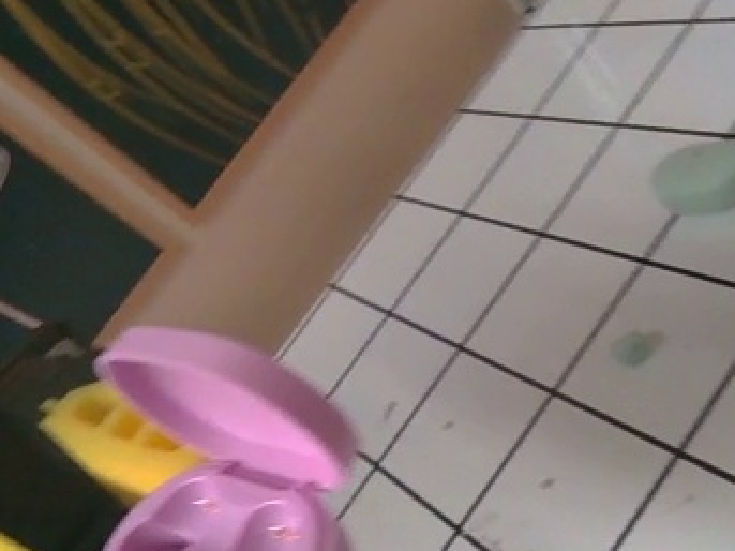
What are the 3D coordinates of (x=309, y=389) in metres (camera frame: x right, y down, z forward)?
(-0.010, 0.020, 0.146)

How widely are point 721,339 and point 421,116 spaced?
1.591 feet

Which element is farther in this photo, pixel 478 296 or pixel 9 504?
pixel 478 296

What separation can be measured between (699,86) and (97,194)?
0.482m

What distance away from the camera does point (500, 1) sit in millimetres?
890

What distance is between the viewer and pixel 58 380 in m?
0.220

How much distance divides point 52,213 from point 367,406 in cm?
31.0

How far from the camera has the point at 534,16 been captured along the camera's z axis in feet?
2.637

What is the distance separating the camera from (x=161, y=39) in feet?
2.430

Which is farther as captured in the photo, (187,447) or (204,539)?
(187,447)

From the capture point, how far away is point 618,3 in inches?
28.17

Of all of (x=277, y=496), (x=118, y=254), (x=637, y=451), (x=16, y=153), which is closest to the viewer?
(x=277, y=496)

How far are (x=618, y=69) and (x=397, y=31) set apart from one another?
0.256m

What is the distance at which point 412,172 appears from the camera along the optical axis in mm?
785

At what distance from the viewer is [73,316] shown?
0.743 meters

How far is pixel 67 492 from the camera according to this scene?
8.92 inches

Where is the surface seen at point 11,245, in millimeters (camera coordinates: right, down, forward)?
(-284, -22, 711)

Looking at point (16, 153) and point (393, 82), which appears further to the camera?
point (393, 82)

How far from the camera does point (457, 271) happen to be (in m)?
0.643

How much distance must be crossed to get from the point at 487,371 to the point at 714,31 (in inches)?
11.71

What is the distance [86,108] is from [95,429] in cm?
57.1

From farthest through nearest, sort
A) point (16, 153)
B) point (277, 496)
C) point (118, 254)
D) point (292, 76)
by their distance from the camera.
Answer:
point (292, 76)
point (118, 254)
point (16, 153)
point (277, 496)

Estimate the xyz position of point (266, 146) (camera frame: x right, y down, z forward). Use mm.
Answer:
(-90, -115, 797)
